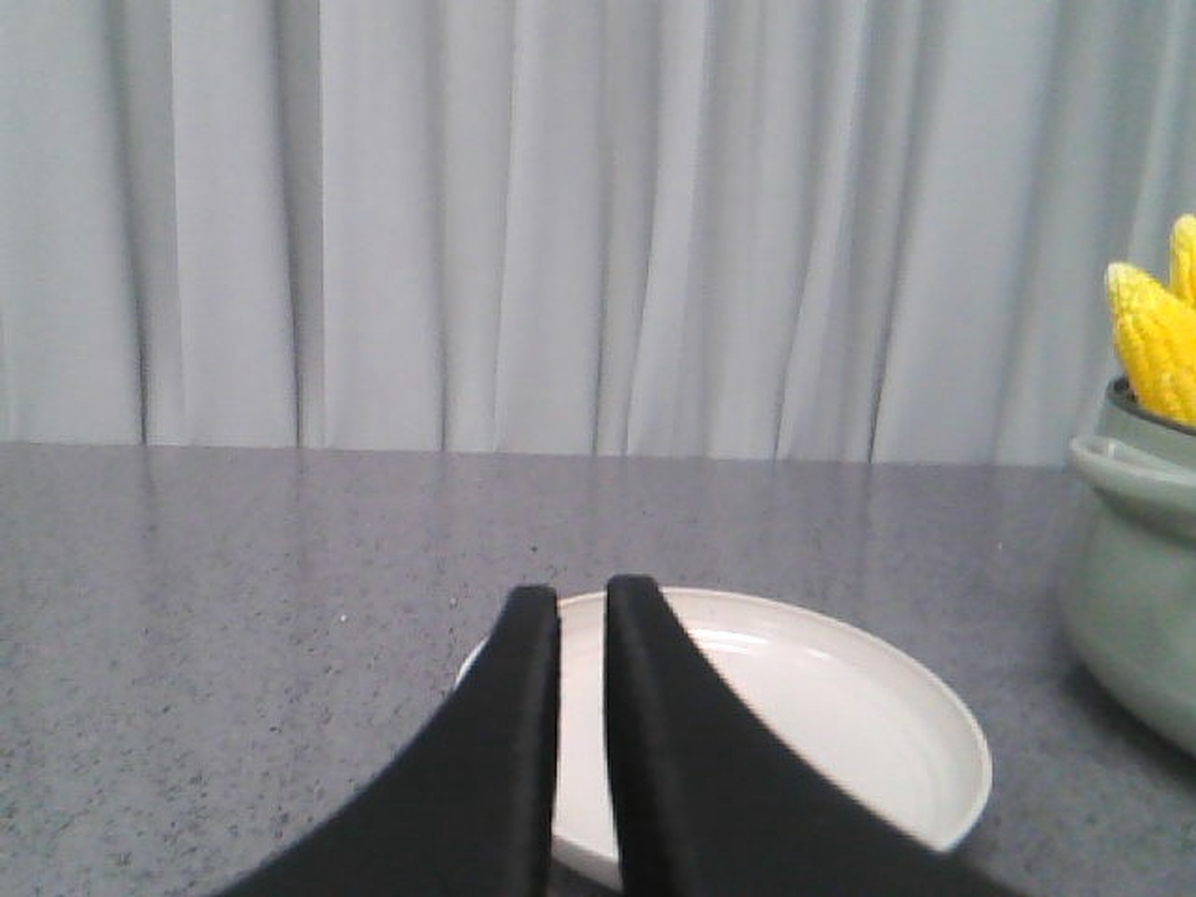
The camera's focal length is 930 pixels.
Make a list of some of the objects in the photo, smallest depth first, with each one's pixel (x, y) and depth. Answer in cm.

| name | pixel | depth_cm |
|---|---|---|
| green ceramic pot | [1129, 582] | 38.2 |
| white plate | [868, 716] | 38.4 |
| yellow banana | [1153, 329] | 42.4 |
| white curtain | [886, 230] | 78.8 |

